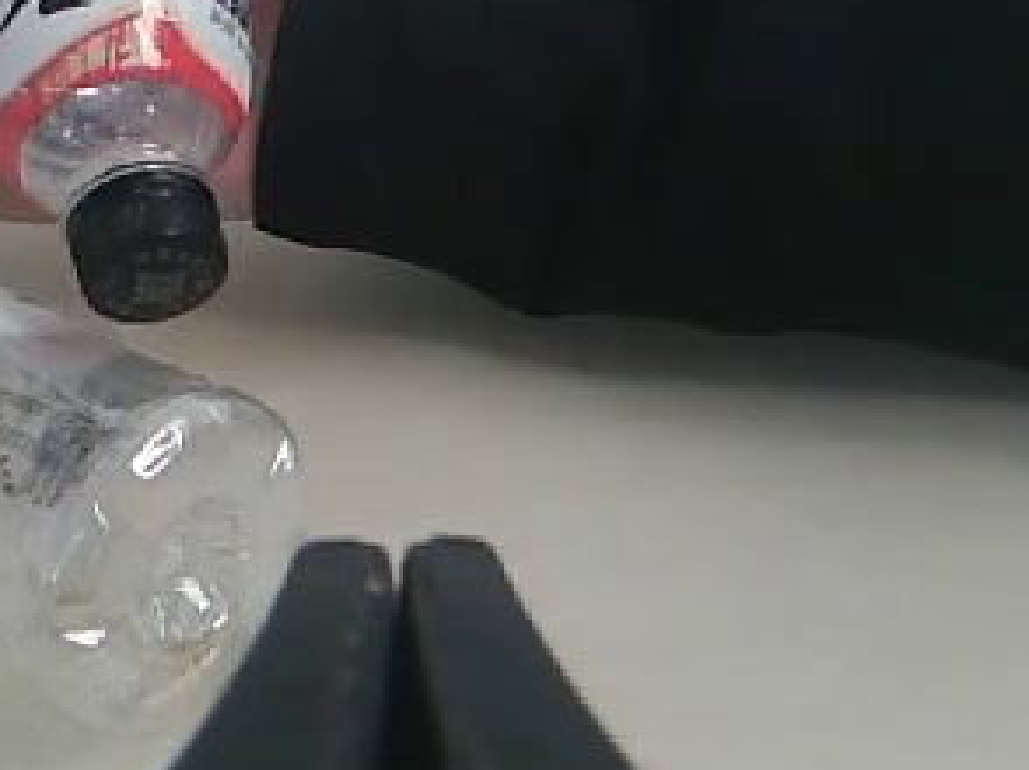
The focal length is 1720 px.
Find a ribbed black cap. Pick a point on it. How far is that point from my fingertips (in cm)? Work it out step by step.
Where the fingertips would meet: at (378, 647), depth ≈ 12.0 cm
Ribbed black cap: at (141, 246), depth ≈ 27.9 cm
Forward = object depth - fingertip depth = 27.9 - 12.0 = 15.9 cm
Right of the fingertips ≈ -3.9 cm
Down from the fingertips ≈ -2.3 cm
Total distance = √(forward² + right² + down²) = √(15.9² + (-3.9)² + (-2.3)²) = 16.5 cm
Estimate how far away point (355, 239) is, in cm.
38.3
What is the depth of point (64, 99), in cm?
28.4
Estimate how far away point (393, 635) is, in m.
0.101
